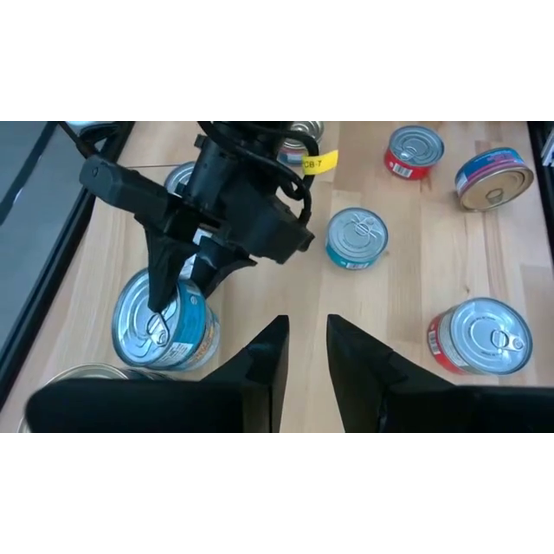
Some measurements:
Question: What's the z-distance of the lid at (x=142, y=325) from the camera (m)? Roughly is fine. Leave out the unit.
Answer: 0.23

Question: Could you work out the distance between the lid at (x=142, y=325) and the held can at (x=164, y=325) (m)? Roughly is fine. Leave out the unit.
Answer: 0.02

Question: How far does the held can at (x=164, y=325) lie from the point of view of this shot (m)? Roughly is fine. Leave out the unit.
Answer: 0.23

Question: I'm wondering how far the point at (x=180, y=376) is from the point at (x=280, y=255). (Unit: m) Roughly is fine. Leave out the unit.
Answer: 0.20

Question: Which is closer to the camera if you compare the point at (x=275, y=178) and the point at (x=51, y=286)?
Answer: point at (x=275, y=178)

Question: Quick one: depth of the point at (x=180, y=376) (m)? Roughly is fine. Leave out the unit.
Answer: 0.32

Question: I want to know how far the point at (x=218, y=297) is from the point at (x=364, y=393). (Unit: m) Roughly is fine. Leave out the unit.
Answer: 0.30

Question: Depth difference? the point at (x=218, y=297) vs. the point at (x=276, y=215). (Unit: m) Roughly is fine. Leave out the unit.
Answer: 0.17

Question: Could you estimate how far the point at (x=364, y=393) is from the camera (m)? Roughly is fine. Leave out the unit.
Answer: 0.06

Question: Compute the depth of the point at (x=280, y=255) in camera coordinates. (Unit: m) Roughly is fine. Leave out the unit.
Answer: 0.20

